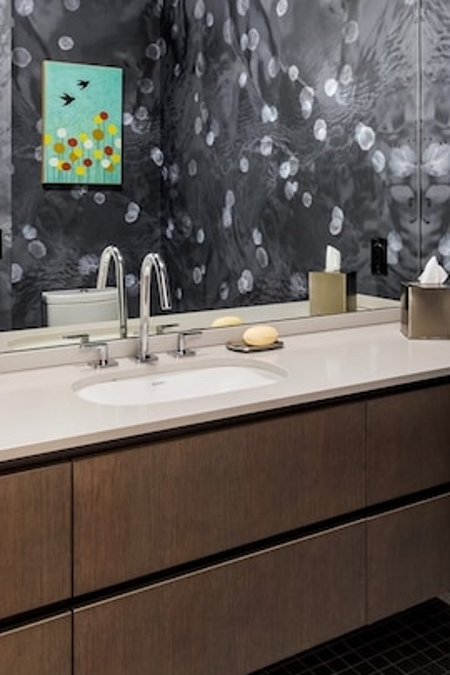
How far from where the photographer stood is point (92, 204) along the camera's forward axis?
1954 mm

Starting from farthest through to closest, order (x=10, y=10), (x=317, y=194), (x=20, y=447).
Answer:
(x=317, y=194) → (x=10, y=10) → (x=20, y=447)

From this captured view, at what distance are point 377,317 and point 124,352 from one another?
864 mm

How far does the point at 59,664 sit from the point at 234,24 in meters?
1.54

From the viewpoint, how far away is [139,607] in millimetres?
1547

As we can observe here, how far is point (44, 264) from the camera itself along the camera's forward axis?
6.31ft

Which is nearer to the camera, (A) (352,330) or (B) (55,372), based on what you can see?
(B) (55,372)

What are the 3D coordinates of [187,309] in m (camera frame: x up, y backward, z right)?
(0.08, -2.15, -0.10)

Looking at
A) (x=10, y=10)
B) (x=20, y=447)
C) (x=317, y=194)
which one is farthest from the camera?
(x=317, y=194)

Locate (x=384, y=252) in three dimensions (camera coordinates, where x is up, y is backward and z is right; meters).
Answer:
(0.27, -2.48, 0.49)

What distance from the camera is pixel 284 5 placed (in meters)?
2.18

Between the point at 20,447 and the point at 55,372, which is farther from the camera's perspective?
the point at 55,372

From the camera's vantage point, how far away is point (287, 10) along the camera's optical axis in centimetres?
219

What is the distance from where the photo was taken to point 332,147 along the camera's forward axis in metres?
2.32

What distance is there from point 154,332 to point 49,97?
0.64 m

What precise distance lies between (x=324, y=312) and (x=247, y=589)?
95 centimetres

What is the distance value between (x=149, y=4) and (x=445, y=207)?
1.08 meters

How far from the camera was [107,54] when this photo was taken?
1908mm

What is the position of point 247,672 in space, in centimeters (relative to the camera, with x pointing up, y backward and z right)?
(-64, -170, 5)

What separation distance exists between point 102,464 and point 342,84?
4.58 feet

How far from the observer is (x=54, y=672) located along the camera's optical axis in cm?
147

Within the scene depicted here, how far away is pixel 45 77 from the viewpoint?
1.82 m

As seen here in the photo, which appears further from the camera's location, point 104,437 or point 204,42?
point 204,42
